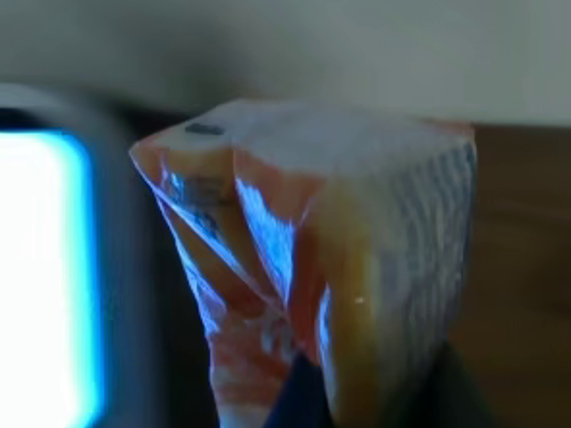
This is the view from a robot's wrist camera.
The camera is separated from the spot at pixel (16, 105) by 0.165 m.
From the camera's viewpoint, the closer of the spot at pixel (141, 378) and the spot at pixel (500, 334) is the spot at pixel (141, 378).
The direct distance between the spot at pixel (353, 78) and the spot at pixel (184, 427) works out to 0.137 m.
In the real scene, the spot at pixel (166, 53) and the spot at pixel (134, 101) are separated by 0.026 m, point to point.
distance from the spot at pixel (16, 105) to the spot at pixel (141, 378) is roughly 0.075 m
